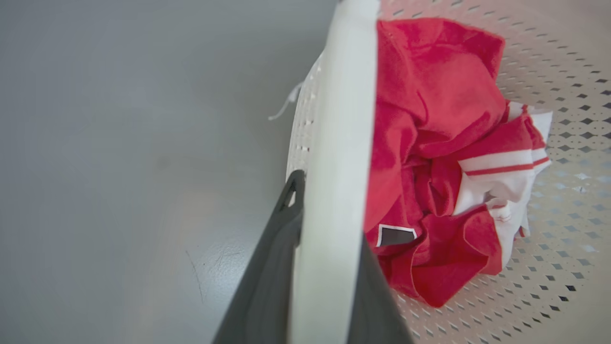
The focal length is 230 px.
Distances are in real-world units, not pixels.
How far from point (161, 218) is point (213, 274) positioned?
58 millimetres

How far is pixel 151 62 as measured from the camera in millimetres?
150

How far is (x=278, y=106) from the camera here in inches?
7.10

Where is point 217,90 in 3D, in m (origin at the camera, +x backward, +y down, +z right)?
(-0.165, -0.053, -0.063)

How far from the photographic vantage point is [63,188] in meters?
0.14

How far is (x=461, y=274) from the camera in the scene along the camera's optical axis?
16.4 centimetres

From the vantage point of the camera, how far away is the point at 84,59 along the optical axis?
13.7 centimetres

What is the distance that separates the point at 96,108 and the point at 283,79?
0.411ft

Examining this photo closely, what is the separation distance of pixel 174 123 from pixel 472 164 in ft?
0.70

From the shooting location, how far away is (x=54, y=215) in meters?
0.14

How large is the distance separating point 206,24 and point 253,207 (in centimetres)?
13.6

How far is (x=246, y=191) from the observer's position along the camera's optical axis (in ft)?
0.59

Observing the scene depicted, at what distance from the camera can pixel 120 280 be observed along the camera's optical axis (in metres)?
0.16

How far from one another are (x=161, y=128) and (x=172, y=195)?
4.7 cm

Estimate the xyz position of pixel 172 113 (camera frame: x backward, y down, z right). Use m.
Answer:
(-0.158, -0.035, -0.091)

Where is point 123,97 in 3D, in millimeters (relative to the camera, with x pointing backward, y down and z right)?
(-147, -44, -118)

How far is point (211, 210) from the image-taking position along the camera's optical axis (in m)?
0.17

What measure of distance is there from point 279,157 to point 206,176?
0.06 metres
